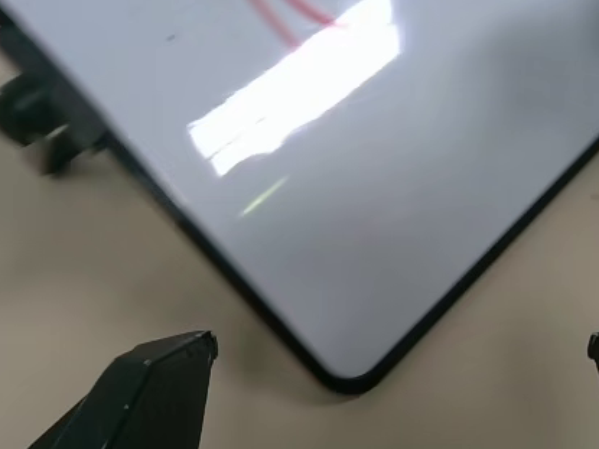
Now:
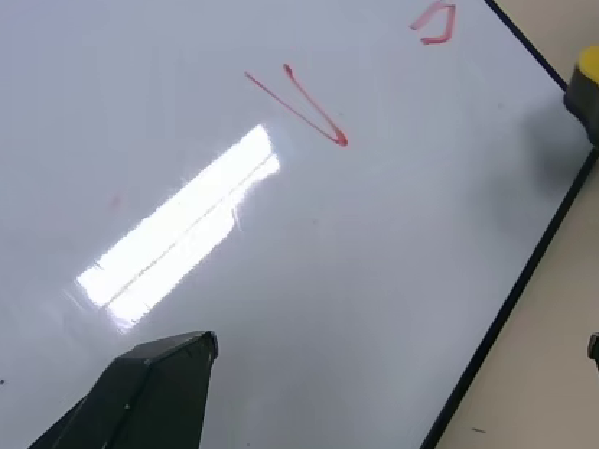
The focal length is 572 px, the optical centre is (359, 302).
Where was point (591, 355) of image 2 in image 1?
on the gripper
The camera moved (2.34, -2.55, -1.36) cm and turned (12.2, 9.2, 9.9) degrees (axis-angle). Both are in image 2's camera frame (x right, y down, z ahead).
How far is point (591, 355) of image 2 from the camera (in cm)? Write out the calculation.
In image 1: it moves with the camera, so can't triangulate
Depth by eye ≈ 10.8 cm
